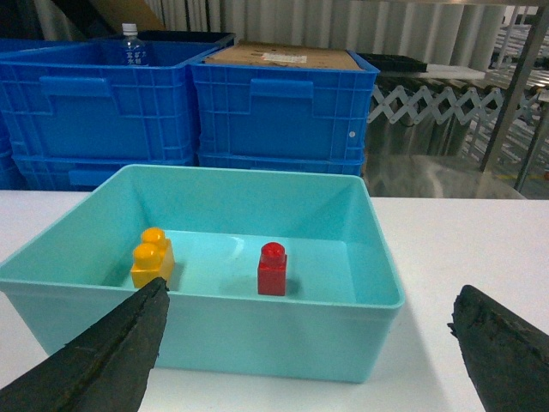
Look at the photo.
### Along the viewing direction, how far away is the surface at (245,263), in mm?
429 mm

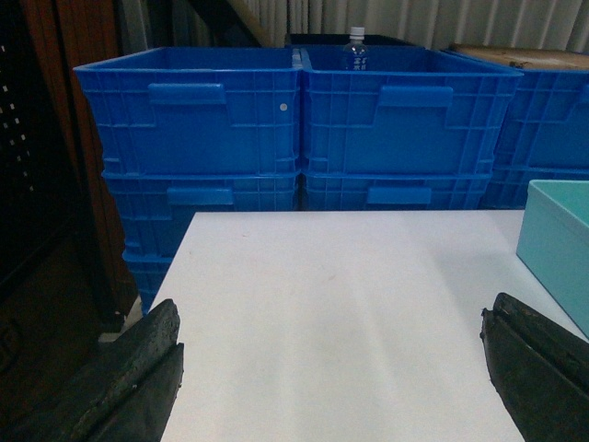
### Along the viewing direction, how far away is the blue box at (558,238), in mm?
408 mm

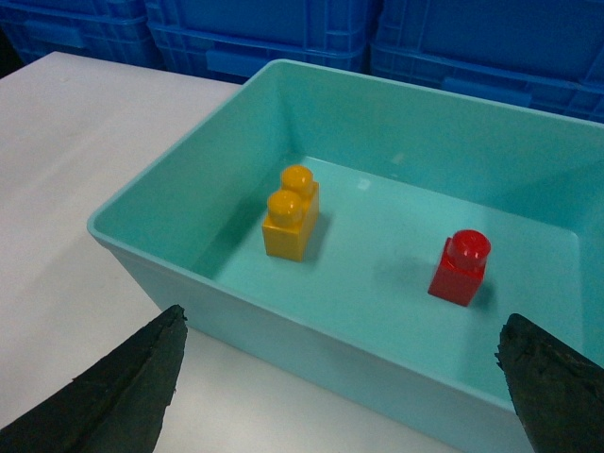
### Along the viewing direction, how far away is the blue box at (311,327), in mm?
165 mm

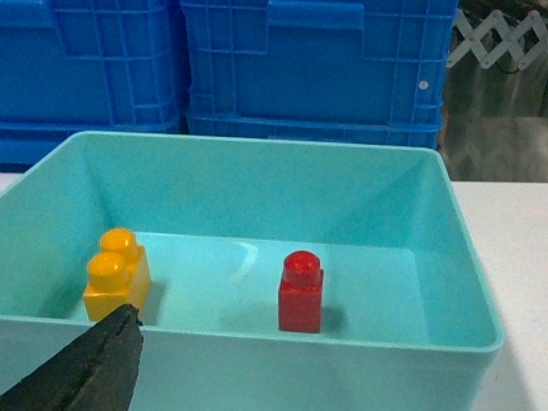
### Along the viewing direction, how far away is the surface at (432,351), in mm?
234 mm

